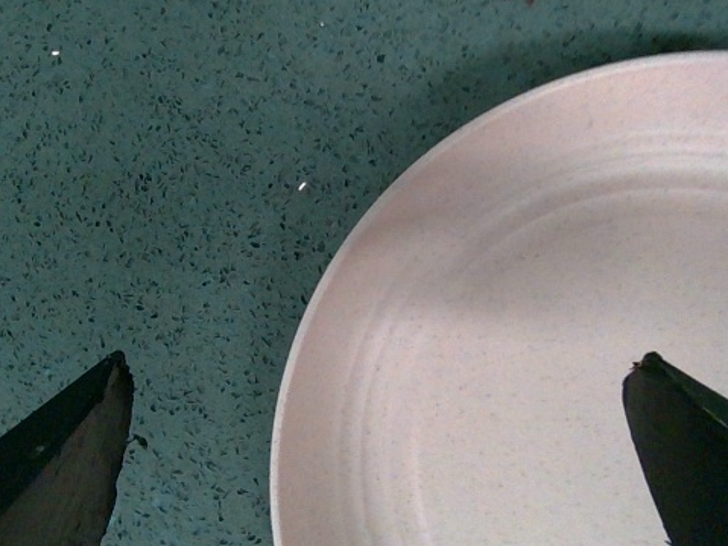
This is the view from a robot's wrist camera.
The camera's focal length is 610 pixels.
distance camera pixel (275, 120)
~20.4 cm.
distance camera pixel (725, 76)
~16.4 cm.
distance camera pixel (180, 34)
~21.2 cm.
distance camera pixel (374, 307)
~18.3 cm.
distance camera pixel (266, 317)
~19.9 cm.
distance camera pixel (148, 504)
~19.7 cm.
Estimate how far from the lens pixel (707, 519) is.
~8.7 cm.
